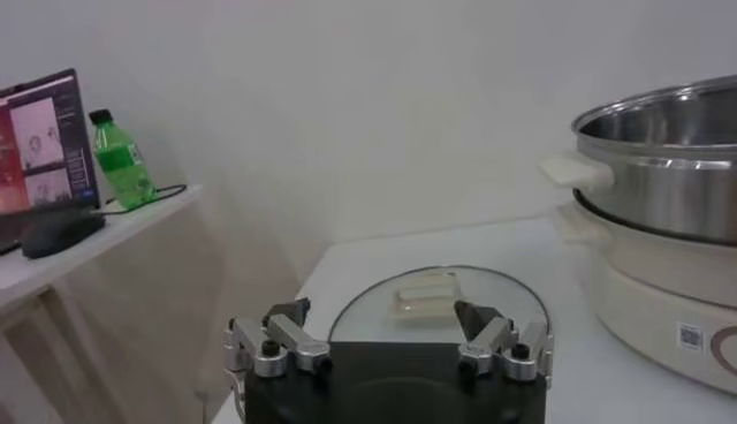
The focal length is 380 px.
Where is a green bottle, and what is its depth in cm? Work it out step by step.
Position in the image: (116, 150)
Edge pixels: (95, 111), (142, 204)
Size in pixels = √((142 − 95)² + (204 − 111)²) = 104 px
Actual size ≈ 16.5 cm
Depth = focal length × actual size ÷ size in pixels = 380 × 16.5 ÷ 104 = 60.3 cm
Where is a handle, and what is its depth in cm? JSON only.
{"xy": [574, 171], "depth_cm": 35.2}
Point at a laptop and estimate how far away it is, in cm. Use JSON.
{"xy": [47, 167], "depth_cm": 71.8}
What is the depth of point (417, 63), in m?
0.658
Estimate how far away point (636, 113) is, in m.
0.438
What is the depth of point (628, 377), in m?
0.361
